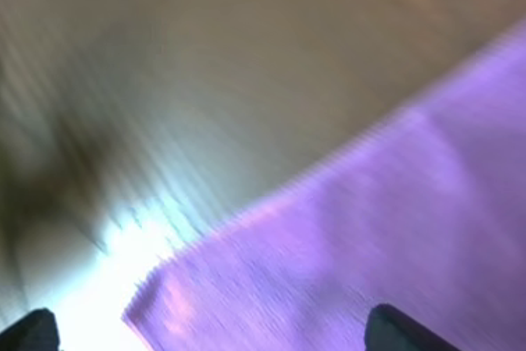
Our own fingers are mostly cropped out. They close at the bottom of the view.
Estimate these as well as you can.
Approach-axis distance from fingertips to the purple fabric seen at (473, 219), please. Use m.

Still 0.088 m.

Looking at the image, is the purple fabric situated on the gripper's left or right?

Right, as far as I can tell.

